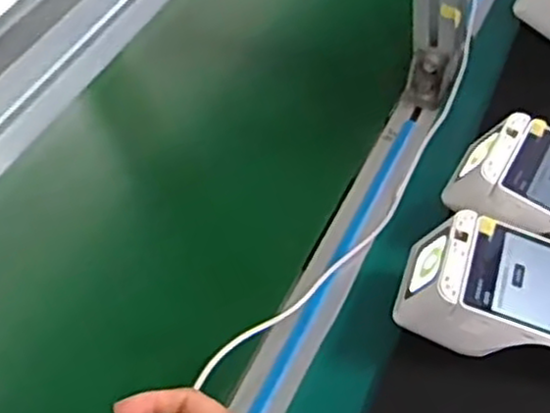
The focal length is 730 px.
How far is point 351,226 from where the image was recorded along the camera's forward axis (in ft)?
1.949

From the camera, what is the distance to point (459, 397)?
455 mm

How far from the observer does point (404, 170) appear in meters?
0.619

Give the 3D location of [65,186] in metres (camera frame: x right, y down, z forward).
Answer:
(-0.192, -0.014, 0.759)

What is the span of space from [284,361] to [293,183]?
354 millimetres

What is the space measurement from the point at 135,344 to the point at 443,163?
0.356m

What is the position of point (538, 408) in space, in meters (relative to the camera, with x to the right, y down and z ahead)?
(0.173, 0.132, 0.447)

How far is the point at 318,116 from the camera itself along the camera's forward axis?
0.848 metres

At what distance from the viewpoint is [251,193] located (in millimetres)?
842

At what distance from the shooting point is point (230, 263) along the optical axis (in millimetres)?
813

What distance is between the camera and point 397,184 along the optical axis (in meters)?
0.611

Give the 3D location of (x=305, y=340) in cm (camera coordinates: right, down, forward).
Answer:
(2.3, 9.7, 52.4)

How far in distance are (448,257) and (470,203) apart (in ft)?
0.284

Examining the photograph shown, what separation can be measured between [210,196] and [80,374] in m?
0.233

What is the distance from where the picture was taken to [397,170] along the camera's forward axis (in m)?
0.622

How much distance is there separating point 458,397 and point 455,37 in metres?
0.362

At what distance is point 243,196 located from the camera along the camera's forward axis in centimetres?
84.1
